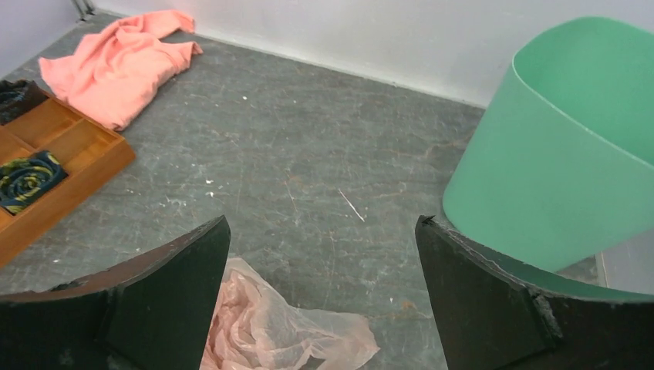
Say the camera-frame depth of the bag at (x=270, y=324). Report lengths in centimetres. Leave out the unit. 33.7
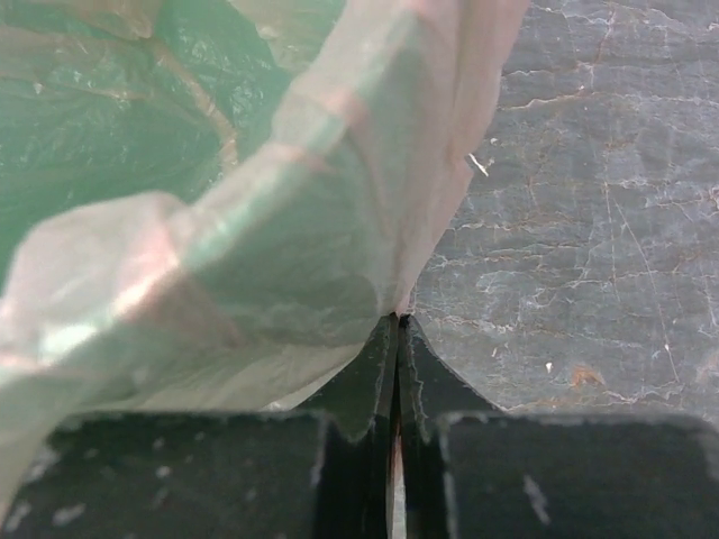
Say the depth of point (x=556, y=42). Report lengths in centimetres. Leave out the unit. 30.6
